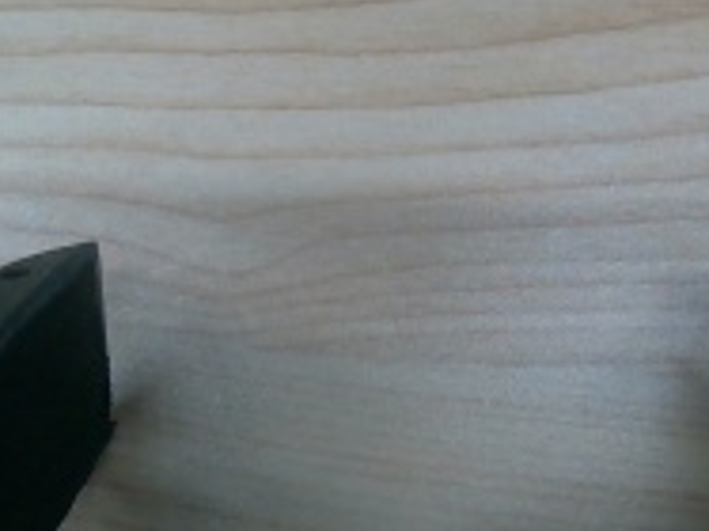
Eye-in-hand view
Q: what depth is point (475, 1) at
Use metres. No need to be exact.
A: 0.13 m
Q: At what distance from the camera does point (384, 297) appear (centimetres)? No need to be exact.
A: 11 cm
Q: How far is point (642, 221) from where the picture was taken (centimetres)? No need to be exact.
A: 11 cm
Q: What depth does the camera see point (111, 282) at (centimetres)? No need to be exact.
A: 11 cm
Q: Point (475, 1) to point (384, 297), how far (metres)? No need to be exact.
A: 0.06 m
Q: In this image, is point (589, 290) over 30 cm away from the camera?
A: no
